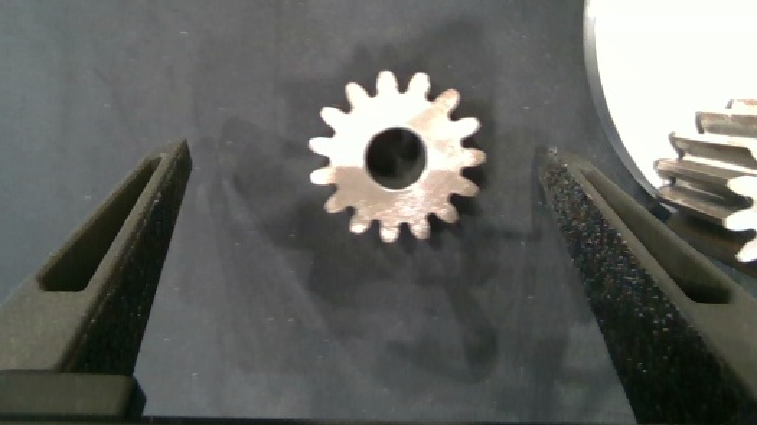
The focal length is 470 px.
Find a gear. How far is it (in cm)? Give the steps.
Location: (395, 114)
Edge pixels: (325, 157), (485, 157)
Apparent span = 485 - 325 = 160 px
Real span ≈ 3.8 cm
Depth = focal length * real span / apparent span = 470 * 3.8 / 160 = 11.2 cm
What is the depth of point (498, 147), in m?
0.135
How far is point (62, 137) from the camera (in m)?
0.144
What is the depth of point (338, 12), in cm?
13.2
